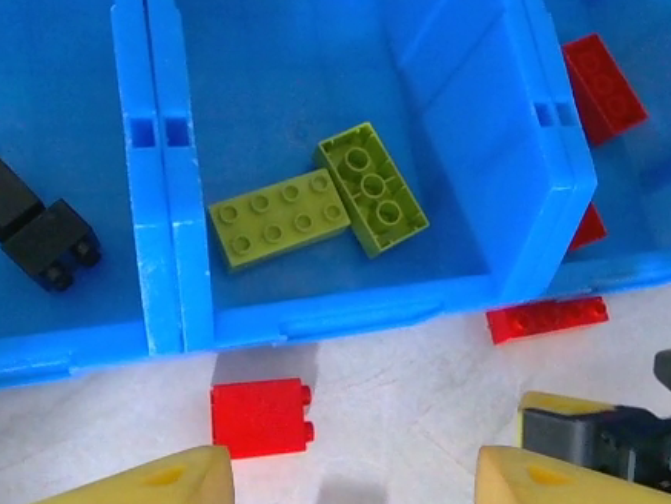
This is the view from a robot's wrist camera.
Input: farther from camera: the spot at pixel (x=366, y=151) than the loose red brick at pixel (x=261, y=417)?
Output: Yes.
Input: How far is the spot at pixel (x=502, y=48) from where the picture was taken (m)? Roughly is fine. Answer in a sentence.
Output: Relative to the camera, the spot at pixel (x=502, y=48) sits at a depth of 0.25 m.
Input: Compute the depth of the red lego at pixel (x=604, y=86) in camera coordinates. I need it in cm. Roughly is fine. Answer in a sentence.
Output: The distance from the camera to the red lego at pixel (x=604, y=86) is 37 cm.
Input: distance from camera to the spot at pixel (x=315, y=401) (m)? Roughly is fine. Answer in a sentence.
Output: From the viewpoint of this photo, the spot at pixel (x=315, y=401) is 0.30 m away.
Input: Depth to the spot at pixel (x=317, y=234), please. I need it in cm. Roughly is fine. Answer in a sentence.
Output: In camera coordinates, the spot at pixel (x=317, y=234) has a depth of 30 cm.
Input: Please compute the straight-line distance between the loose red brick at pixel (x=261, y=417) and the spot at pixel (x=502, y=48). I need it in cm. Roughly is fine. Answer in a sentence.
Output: From the loose red brick at pixel (x=261, y=417) to the spot at pixel (x=502, y=48) it is 19 cm.
